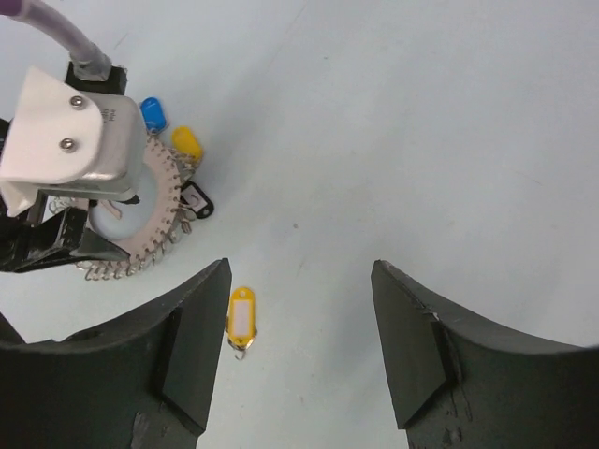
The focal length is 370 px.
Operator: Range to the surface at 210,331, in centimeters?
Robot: Approx. 11.8cm.
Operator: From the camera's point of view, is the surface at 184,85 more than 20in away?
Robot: No.
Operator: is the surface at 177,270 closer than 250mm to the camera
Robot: No.
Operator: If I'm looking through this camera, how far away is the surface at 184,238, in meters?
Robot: Approx. 0.355m.
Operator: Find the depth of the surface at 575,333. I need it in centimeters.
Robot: Approx. 26.7cm.
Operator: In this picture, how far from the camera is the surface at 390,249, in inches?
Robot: Approx. 12.3in.
